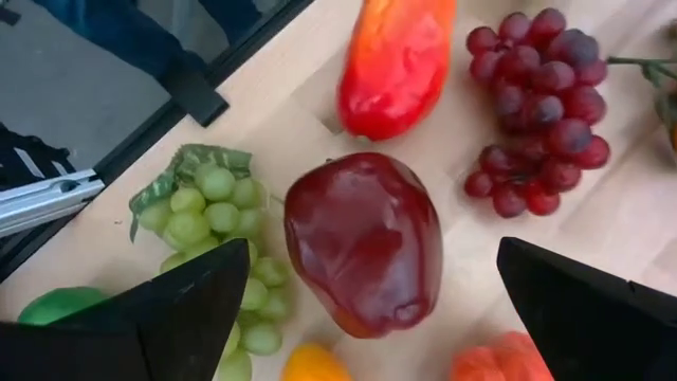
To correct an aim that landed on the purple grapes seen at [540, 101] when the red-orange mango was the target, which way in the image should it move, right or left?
Left.
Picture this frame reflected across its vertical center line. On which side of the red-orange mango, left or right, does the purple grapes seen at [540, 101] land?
Left.
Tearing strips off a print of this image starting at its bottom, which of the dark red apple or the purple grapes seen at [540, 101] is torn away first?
The dark red apple.
